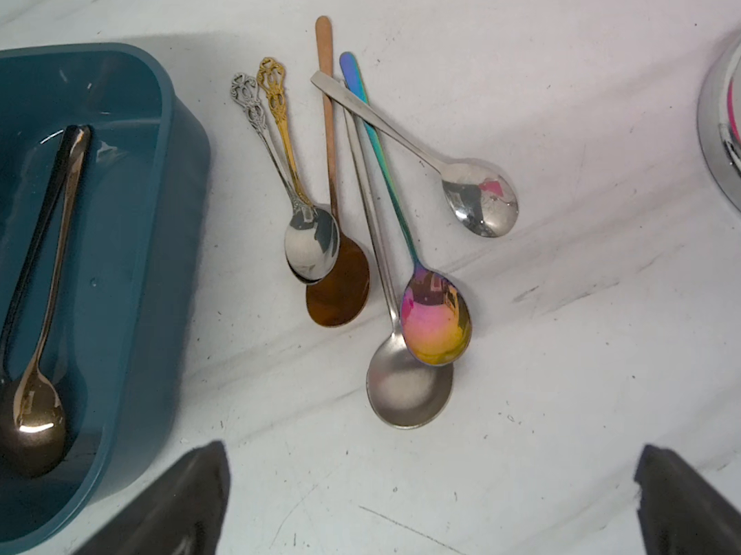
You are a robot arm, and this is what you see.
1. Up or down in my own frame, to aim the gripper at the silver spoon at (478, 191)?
Go down.
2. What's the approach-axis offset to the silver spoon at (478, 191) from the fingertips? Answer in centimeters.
Close to 19.9 centimeters.
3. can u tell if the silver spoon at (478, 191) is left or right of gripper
Right for the silver spoon at (478, 191).
